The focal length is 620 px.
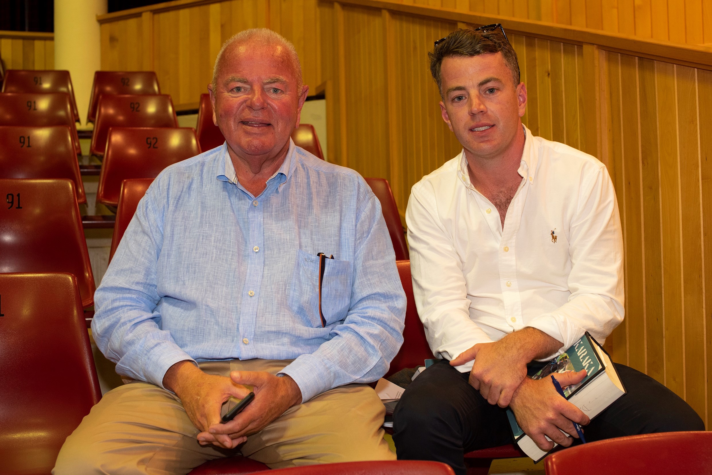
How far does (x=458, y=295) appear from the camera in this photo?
1.52m

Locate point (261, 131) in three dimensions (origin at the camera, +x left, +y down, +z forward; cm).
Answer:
(23, -26, 151)

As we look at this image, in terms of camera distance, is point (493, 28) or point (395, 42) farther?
point (395, 42)

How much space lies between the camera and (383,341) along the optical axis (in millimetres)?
1398

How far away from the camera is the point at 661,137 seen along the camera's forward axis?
2.02m

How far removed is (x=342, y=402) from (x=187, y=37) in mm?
5453

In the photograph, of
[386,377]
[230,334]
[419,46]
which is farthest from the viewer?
[419,46]

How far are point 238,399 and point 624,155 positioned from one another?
1.59 meters

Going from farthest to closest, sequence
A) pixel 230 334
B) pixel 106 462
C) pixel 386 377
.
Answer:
pixel 386 377 → pixel 230 334 → pixel 106 462

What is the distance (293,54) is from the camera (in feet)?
5.20

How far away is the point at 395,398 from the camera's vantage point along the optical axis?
1515mm

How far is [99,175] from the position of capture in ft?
10.8

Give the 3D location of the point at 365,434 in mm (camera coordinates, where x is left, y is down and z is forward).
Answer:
(-18, 395, 1234)

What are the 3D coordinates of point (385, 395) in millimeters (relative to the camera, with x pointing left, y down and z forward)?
(-74, 391, 1525)

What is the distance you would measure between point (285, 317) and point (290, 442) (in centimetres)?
28

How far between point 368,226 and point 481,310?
0.36 metres

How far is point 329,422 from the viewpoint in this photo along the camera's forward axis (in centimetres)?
125

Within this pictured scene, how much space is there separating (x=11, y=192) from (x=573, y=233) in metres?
1.74

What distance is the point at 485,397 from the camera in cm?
131

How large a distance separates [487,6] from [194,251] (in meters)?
2.19

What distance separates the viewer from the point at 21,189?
2029 mm

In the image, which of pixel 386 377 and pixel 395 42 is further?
pixel 395 42

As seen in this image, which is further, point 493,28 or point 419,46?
point 419,46
